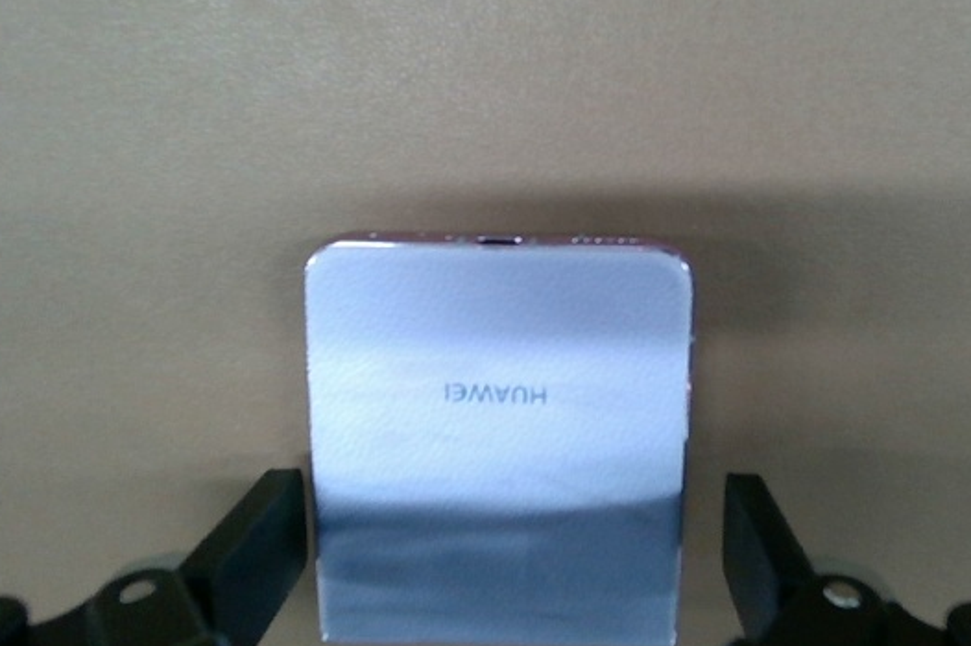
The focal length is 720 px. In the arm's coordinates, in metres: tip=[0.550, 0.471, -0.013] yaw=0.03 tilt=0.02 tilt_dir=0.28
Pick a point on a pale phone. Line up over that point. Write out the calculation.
Pale phone: at (501, 434)
Going straight down, the gripper lands at: (520, 491)
Gap right in the image ≈ -0.002 m
Gap up in the image ≈ 0.027 m
Image right, in the arm's axes = (cos(yaw), sin(yaw)) = (cos(0.03), sin(0.03)) = (1.000, 0.030)
Image up, in the arm's axes = (-sin(yaw), cos(yaw)) = (-0.030, 1.000)
Move = gap right · image right + gap up · image up = -0.002 · (1.000, 0.030) + 0.027 · (-0.030, 1.000) = (-0.003, 0.027) m
New position = tip + move = (0.550, 0.471) + (-0.003, 0.027) = (0.547, 0.498) m
Length of the move = √((-0.003)² + 0.027²) = 0.027 m
Lined up before moving (within 0.02 m)? 0.027 ≥ 0.02, so no
